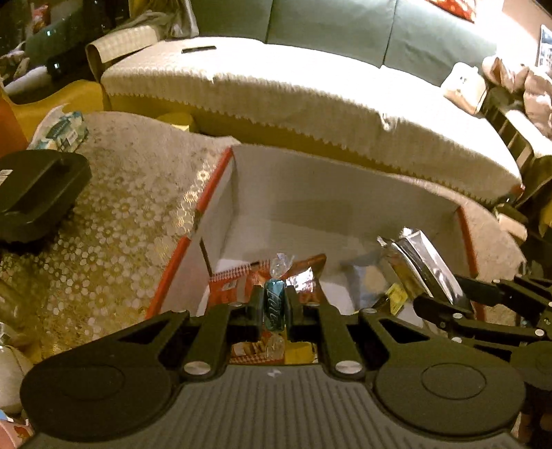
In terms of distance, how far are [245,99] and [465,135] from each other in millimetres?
846

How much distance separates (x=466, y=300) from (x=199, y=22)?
5.540 ft

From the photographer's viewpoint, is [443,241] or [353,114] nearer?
[443,241]

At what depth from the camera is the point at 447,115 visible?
79.1 centimetres

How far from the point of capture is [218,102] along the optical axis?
0.885 m

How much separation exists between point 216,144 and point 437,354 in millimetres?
446

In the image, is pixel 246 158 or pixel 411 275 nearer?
pixel 411 275

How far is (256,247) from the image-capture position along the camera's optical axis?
12.50 inches

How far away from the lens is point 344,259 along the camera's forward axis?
311mm

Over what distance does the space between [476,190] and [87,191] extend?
47.48 inches

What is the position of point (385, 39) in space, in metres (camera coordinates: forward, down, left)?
(0.953, -0.969, -0.573)

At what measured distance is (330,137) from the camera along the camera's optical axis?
2.845 feet

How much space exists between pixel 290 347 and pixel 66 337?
0.274 meters

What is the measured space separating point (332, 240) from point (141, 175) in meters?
0.317

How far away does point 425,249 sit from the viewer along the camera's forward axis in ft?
0.633

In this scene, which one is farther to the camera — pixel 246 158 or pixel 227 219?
pixel 227 219

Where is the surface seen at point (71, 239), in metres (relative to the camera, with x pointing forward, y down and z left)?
(0.301, 0.015, 0.303)

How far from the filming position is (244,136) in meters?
0.974

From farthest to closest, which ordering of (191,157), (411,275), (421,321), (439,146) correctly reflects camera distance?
(439,146)
(191,157)
(421,321)
(411,275)

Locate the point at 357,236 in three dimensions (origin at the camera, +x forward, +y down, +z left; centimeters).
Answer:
(32.7, 0.8, -11.0)

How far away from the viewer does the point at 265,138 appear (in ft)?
3.122

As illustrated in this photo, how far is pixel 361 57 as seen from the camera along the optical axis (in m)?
1.070

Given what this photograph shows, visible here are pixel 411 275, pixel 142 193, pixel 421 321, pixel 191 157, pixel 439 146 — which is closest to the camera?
pixel 411 275
